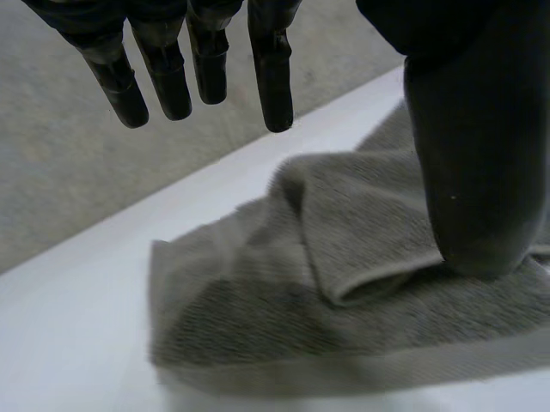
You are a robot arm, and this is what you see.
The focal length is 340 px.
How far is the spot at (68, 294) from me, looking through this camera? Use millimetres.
approx. 385 millimeters
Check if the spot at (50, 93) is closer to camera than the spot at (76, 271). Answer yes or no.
no
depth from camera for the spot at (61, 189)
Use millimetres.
approx. 548 millimeters
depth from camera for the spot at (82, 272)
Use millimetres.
approx. 426 millimeters
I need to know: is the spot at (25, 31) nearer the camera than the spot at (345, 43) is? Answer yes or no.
yes
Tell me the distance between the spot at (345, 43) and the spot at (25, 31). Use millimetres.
approx. 591 millimeters
